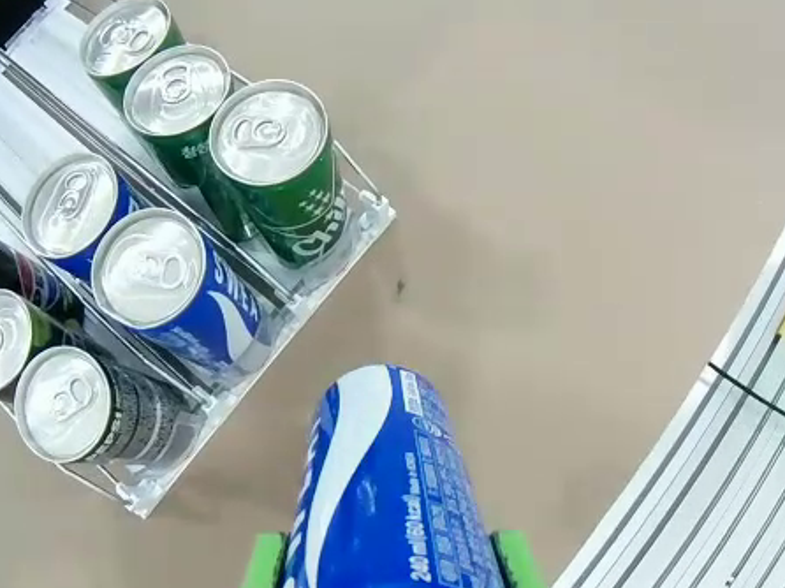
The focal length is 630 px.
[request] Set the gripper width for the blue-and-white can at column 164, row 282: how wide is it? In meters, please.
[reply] Just about 0.046 m.
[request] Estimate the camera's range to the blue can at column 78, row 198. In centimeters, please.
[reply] Looks like 25.4 cm.
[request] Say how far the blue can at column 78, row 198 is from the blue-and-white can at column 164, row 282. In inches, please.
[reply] approx 2.5 in
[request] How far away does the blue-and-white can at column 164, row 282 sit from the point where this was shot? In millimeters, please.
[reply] It's roughly 247 mm from the lens.
